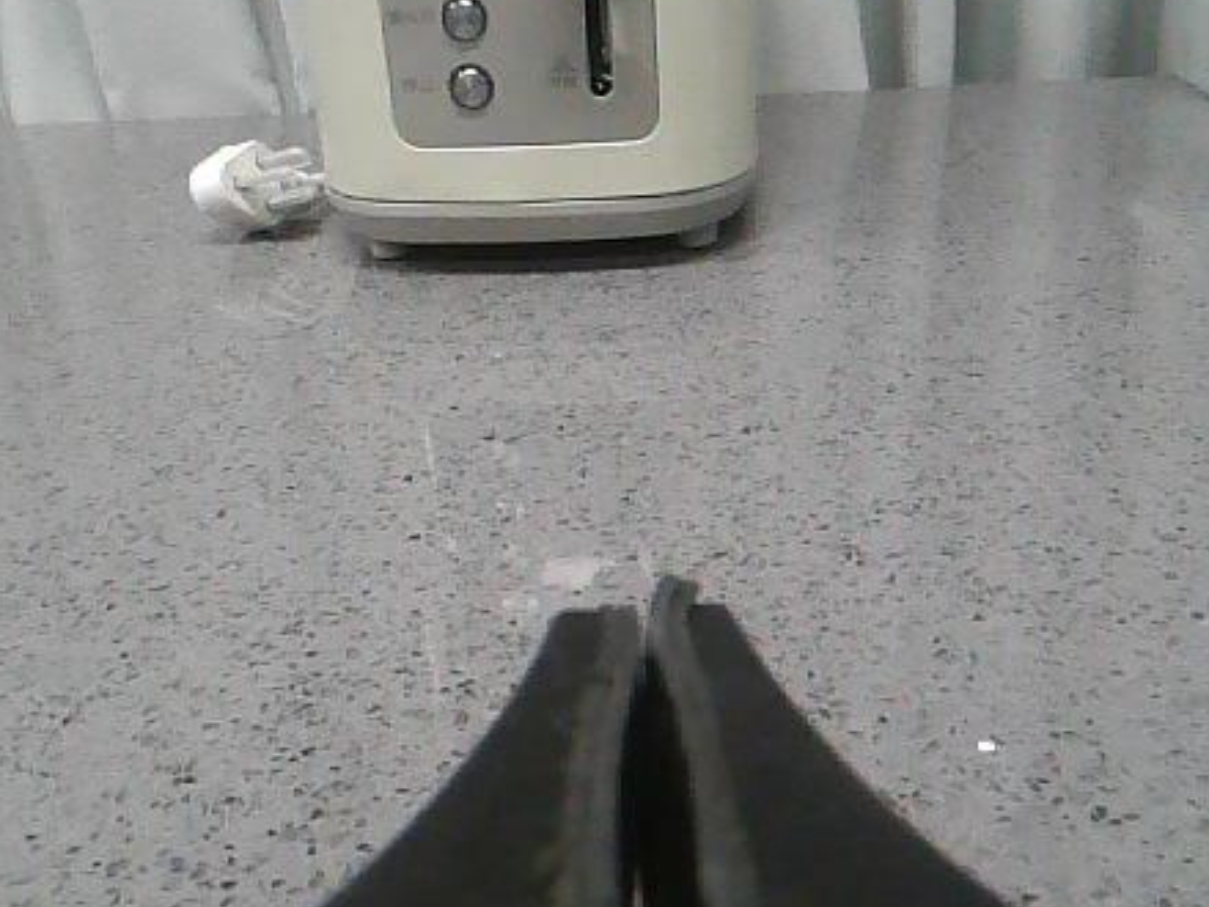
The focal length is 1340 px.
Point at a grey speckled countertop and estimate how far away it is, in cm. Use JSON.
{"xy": [1075, 476], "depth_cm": 30.9}
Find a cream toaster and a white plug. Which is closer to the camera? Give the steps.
Cream toaster: at (528, 20), depth ~ 40.8 cm
White plug: at (256, 185), depth ~ 48.1 cm
Comparison: 40.8 < 48.1
Closer to the camera: cream toaster
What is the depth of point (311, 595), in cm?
27.8
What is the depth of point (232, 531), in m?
0.303
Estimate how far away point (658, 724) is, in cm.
10.8
